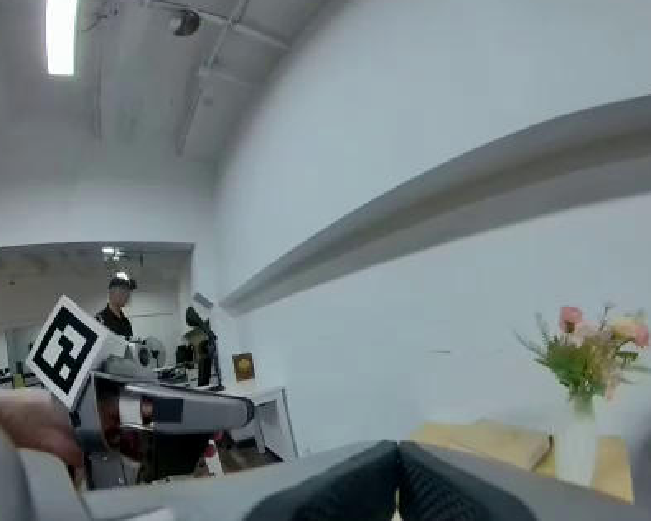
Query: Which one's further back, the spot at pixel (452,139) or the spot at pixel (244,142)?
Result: the spot at pixel (244,142)
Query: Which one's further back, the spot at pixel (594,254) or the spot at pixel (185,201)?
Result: the spot at pixel (185,201)
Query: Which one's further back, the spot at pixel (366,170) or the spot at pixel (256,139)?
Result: the spot at pixel (256,139)
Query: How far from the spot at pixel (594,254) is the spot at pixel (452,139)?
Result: 1.5 feet
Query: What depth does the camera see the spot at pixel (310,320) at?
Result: 4.5 feet
